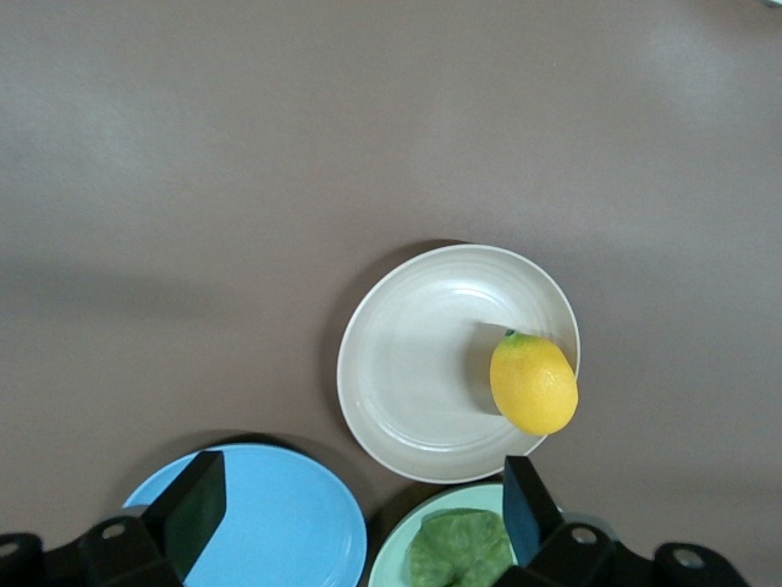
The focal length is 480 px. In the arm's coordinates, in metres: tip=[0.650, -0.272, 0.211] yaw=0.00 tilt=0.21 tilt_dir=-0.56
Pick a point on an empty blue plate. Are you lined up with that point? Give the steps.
Empty blue plate: at (280, 526)
Spot straight below the gripper: (331, 326)
Error right in the picture ≈ -0.051 m
Error up in the picture ≈ -0.168 m
Picture right, in the arm's axes = (cos(yaw), sin(yaw)) = (cos(0.00), sin(0.00)) = (1.000, 0.000)
Picture up, in the arm's axes = (-sin(yaw), cos(yaw)) = (0.000, 1.000)
Move = error right × picture right + error up × picture up = -0.051 × (1.000, 0.000) + (-0.168) × (0.000, 1.000) = (-0.051, -0.168) m
New position = tip + move = (0.650, -0.272) + (-0.051, -0.168) = (0.599, -0.440) m
Distance to move = √((-0.051)² + (-0.168)²) = 0.176 m
Lined up (within 0.02 m)? 0.176 ≥ 0.02, so no
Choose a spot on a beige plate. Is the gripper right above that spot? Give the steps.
Beige plate: at (416, 367)
Spot straight below the gripper: (331, 326)
Error right in the picture ≈ 0.065 m
Error up in the picture ≈ -0.037 m
Picture right, in the arm's axes = (cos(yaw), sin(yaw)) = (cos(0.00), sin(0.00)) = (1.000, 0.000)
Picture up, in the arm's axes = (-sin(yaw), cos(yaw)) = (0.000, 1.000)
Move = error right × picture right + error up × picture up = 0.065 × (1.000, 0.000) + (-0.037) × (0.000, 1.000) = (0.065, -0.037) m
New position = tip + move = (0.650, -0.272) + (0.065, -0.037) = (0.715, -0.309) m
Distance to move = √(0.065² + (-0.037)²) = 0.075 m
Lined up (within 0.02 m)? 0.075 ≥ 0.02, so no
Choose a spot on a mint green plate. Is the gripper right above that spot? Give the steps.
Mint green plate: at (398, 560)
Spot straight below the gripper: (331, 326)
Error right in the picture ≈ 0.048 m
Error up in the picture ≈ -0.215 m
Picture right, in the arm's axes = (cos(yaw), sin(yaw)) = (cos(0.00), sin(0.00)) = (1.000, 0.000)
Picture up, in the arm's axes = (-sin(yaw), cos(yaw)) = (0.000, 1.000)
Move = error right × picture right + error up × picture up = 0.048 × (1.000, 0.000) + (-0.215) × (0.000, 1.000) = (0.048, -0.215) m
New position = tip + move = (0.650, -0.272) + (0.048, -0.215) = (0.698, -0.487) m
Distance to move = √(0.048² + (-0.215)²) = 0.220 m
Lined up (within 0.02 m)? 0.220 ≥ 0.02, so no
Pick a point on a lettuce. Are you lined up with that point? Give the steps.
Lettuce: at (460, 550)
Spot straight below the gripper: (331, 326)
Error right in the picture ≈ 0.102 m
Error up in the picture ≈ -0.211 m
Picture right, in the arm's axes = (cos(yaw), sin(yaw)) = (cos(0.00), sin(0.00)) = (1.000, 0.000)
Picture up, in the arm's axes = (-sin(yaw), cos(yaw)) = (0.000, 1.000)
Move = error right × picture right + error up × picture up = 0.102 × (1.000, 0.000) + (-0.211) × (0.000, 1.000) = (0.102, -0.211) m
New position = tip + move = (0.650, -0.272) + (0.102, -0.211) = (0.752, -0.483) m
Distance to move = √(0.102² + (-0.211)²) = 0.234 m
Lined up (within 0.02 m)? 0.234 ≥ 0.02, so no
